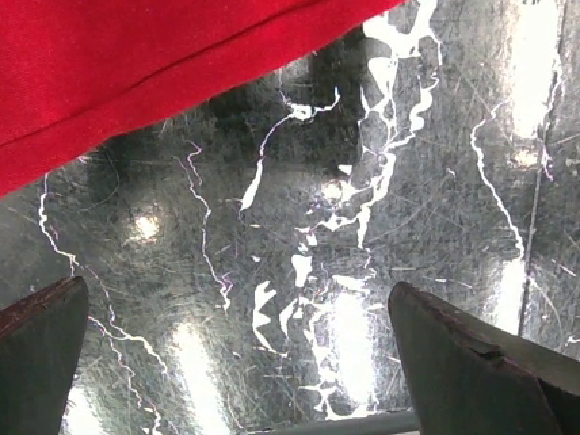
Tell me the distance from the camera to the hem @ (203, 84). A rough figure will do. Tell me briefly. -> 15 cm or so.
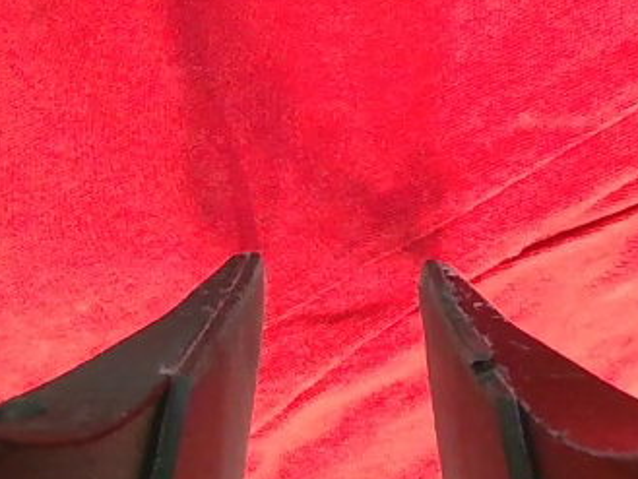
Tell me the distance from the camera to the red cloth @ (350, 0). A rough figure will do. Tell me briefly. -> 12 cm or so.
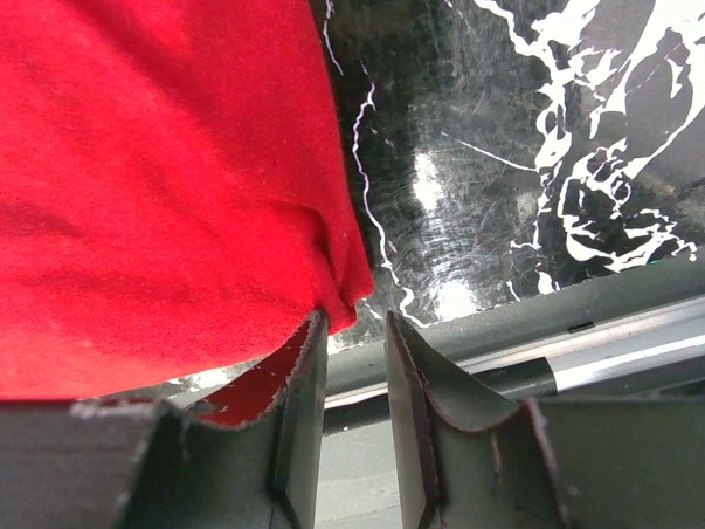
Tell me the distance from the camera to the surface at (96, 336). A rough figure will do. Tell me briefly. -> 15 cm or so.
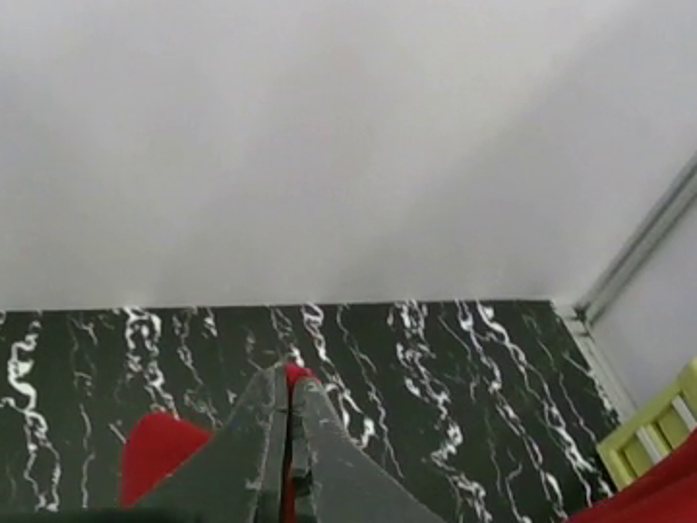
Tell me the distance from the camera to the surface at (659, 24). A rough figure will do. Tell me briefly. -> 79 cm or so.
